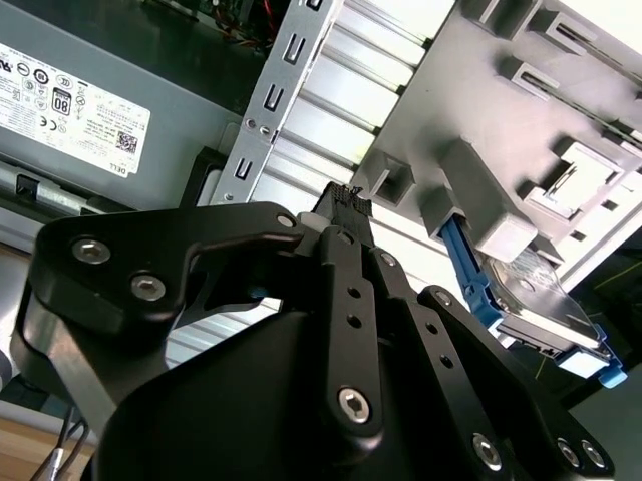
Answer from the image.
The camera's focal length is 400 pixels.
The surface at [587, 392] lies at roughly one hundred sixty-nine centimetres from the camera.
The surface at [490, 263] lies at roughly twenty-nine centimetres from the camera.
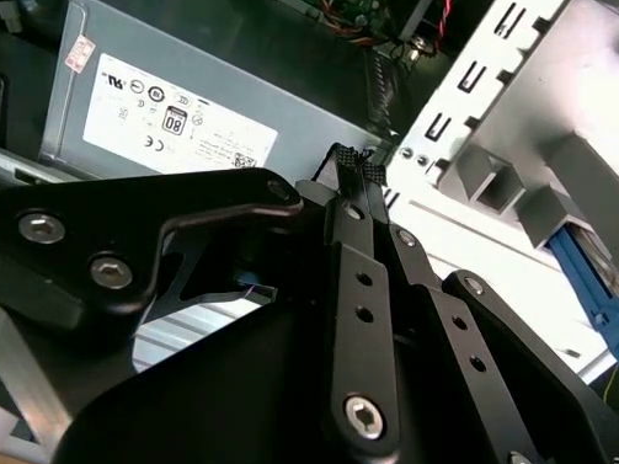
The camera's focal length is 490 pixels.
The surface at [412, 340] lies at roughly ten centimetres from the camera.
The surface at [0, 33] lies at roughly thirty-three centimetres from the camera.
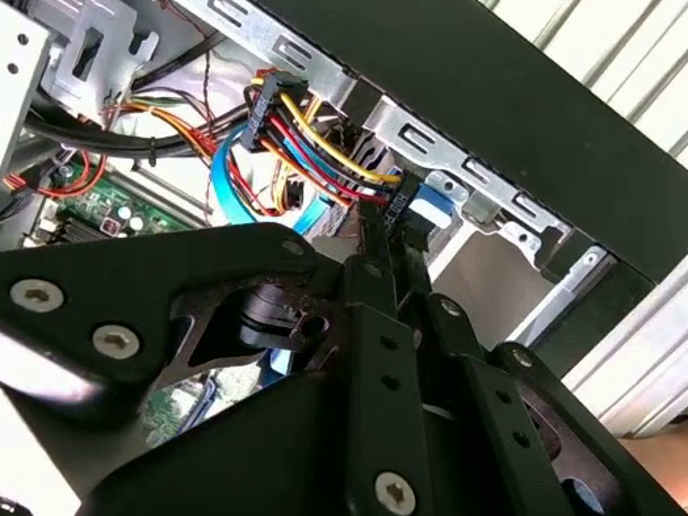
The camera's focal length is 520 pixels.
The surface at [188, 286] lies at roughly nine centimetres from the camera.
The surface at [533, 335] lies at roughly twenty centimetres from the camera.
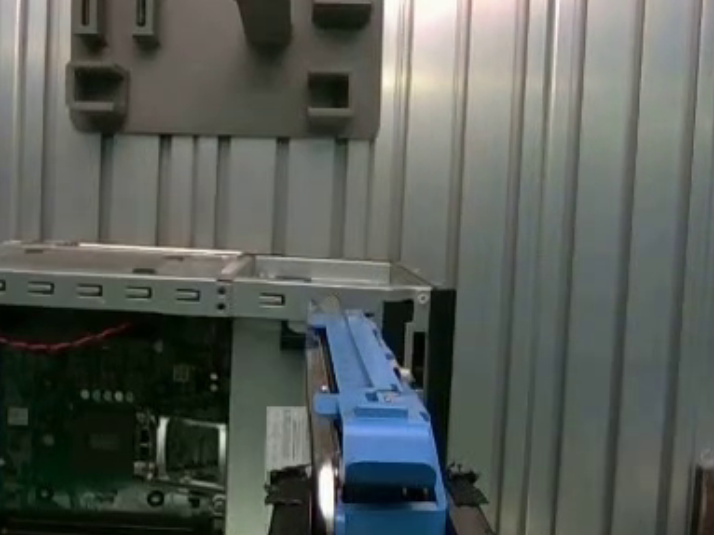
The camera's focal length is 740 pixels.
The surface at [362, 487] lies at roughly fourteen centimetres from the camera.
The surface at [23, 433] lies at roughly forty-eight centimetres from the camera.
